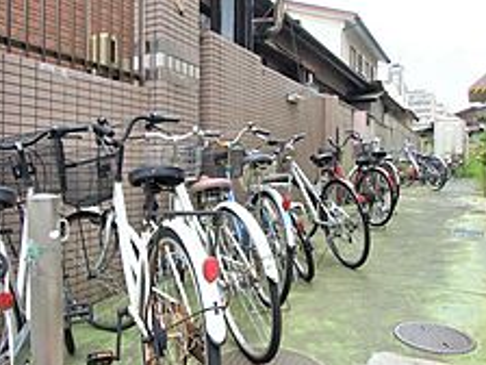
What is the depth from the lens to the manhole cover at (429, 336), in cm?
216.2
